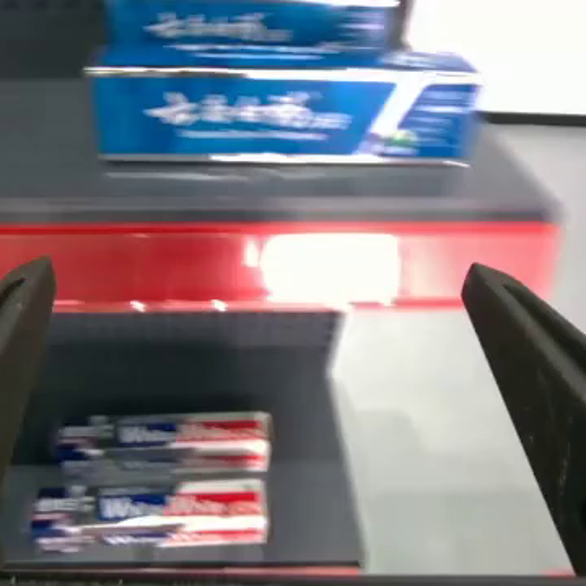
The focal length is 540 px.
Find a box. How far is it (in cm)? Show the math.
Pixel: (197, 103)
Edge pixels: (95, 104), (474, 104)
Span in the image = 474 - 95 = 379 px
True span ≈ 17.2 cm
Depth = focal length × true span / span in the image = 540 × 17.2 / 379 = 24.5 cm
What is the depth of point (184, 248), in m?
0.23
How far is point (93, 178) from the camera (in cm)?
23.8
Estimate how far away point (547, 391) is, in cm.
9.5
